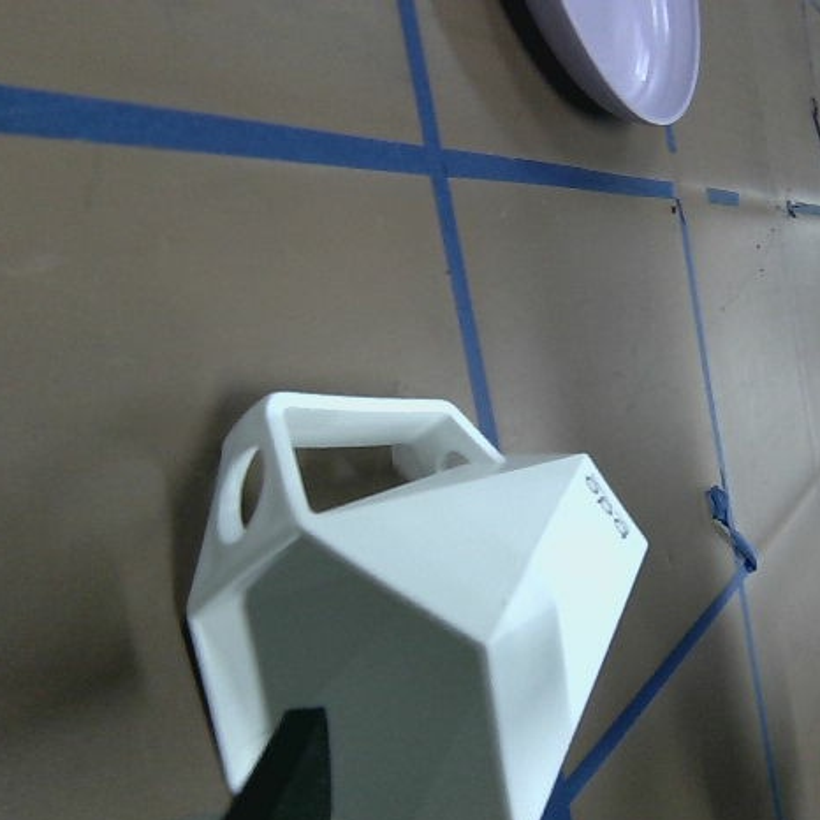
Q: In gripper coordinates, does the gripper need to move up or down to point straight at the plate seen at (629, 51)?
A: up
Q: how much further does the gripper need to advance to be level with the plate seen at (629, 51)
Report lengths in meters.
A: 0.282m
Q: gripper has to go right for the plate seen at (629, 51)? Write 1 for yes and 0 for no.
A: 1
